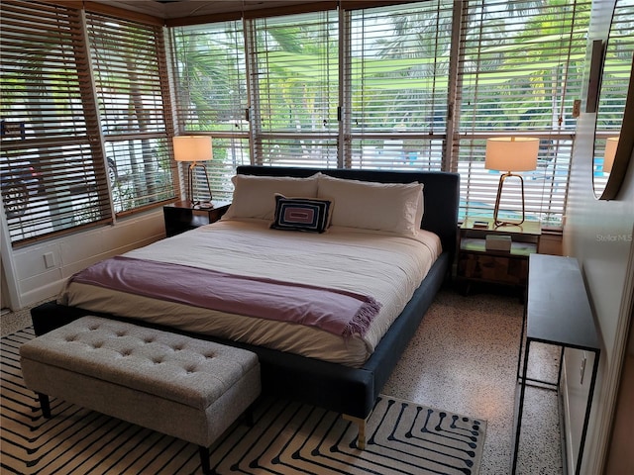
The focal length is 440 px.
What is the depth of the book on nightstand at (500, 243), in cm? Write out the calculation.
Edge pixels: (485, 241), (511, 244)
True size ≈ 20.9 cm
Size in the image = √((511 − 485)² + (244 − 241)²) = 26 px
Depth = focal length × true size / size in the image = 440 × 20.9 / 26 = 353.7 cm
